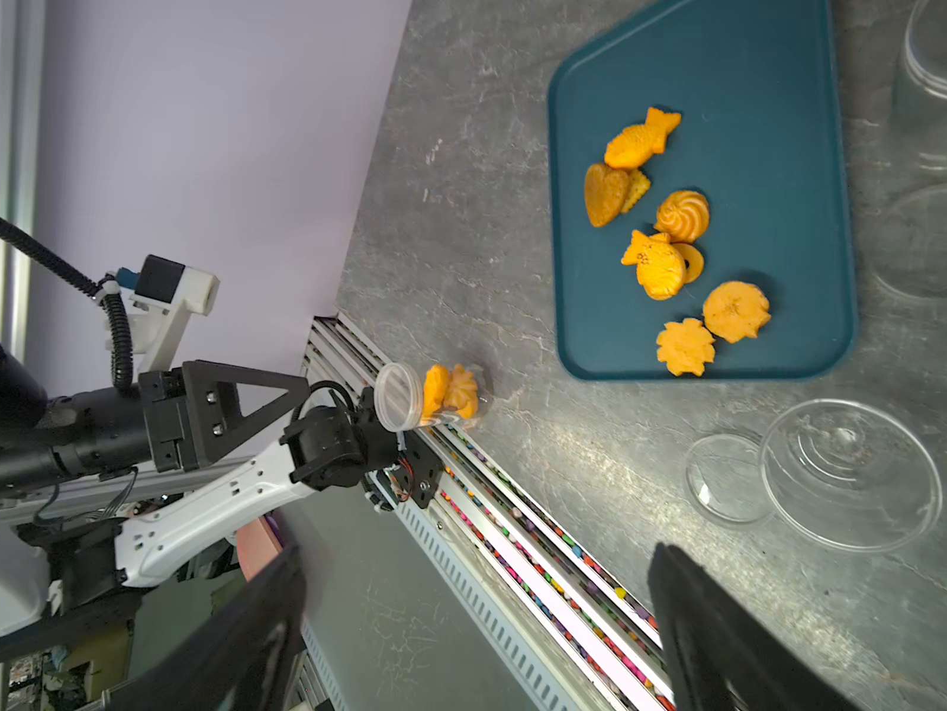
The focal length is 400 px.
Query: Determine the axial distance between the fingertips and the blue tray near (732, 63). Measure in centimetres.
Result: 31.2
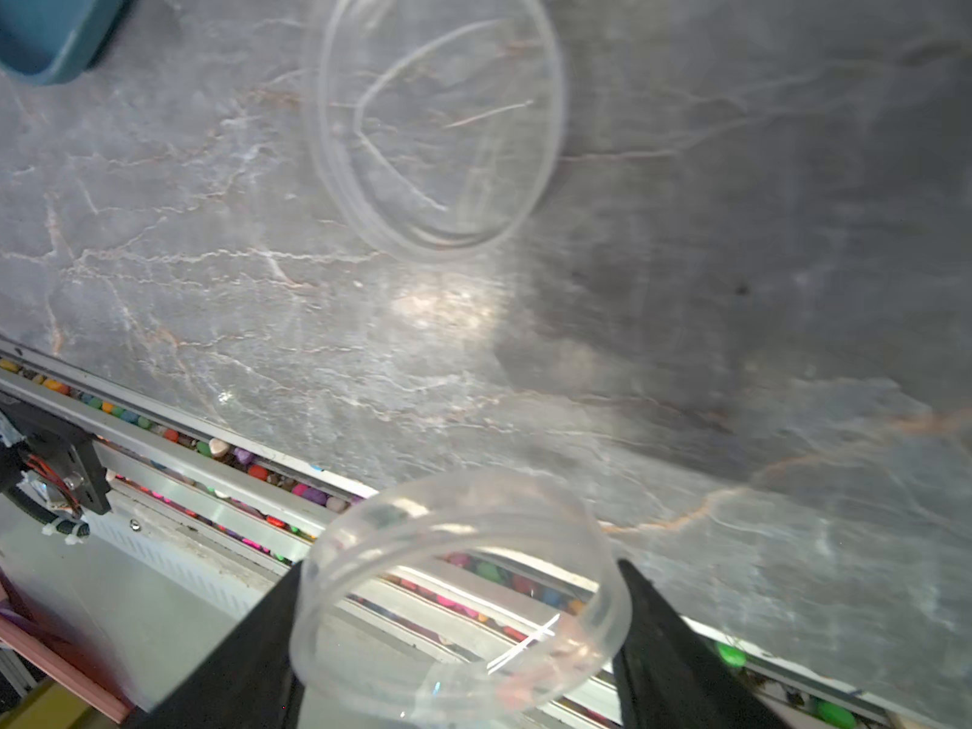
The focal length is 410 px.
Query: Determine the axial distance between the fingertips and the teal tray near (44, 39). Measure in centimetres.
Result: 11.4
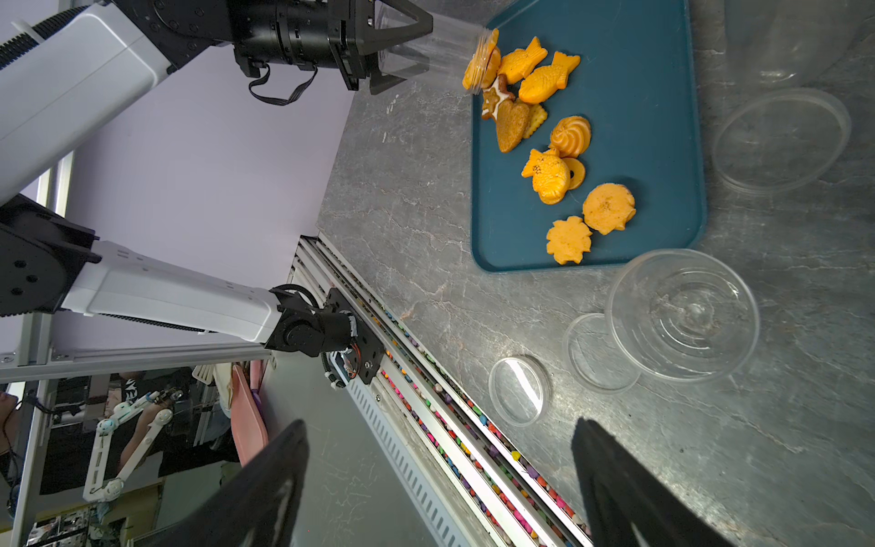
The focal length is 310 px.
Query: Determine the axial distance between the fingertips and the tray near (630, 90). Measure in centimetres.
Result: 26.0
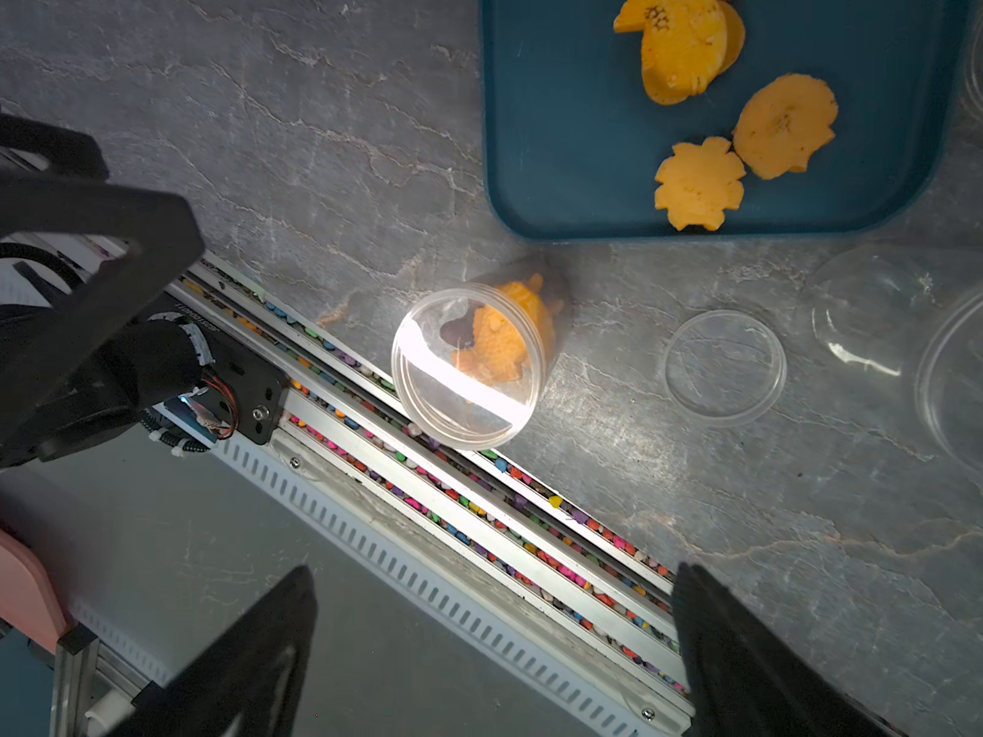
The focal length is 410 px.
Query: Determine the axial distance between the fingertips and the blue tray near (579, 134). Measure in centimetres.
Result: 20.3
